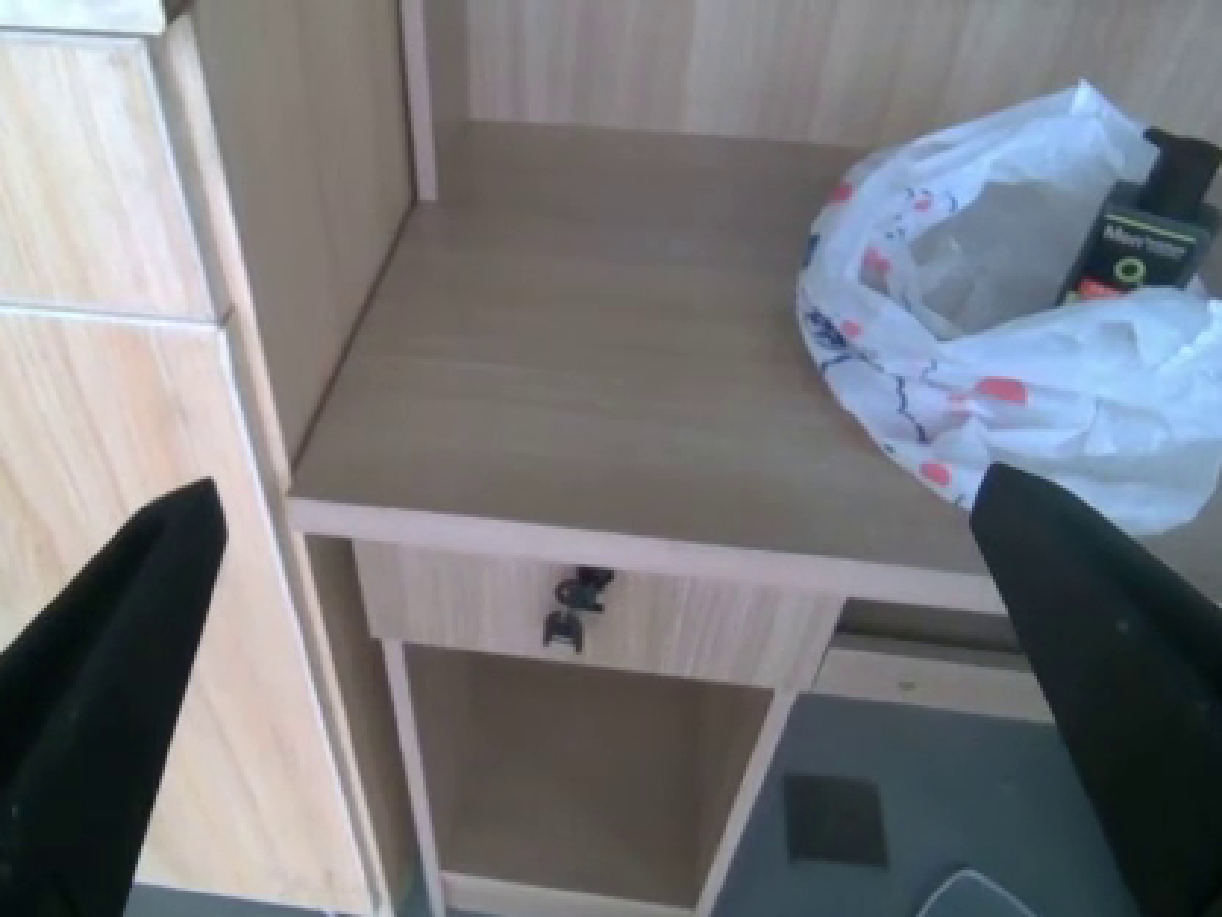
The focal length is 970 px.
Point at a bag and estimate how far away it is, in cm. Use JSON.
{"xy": [1103, 395], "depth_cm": 47.6}
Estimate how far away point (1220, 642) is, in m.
0.09
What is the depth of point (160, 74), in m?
0.37
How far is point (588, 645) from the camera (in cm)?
60.4
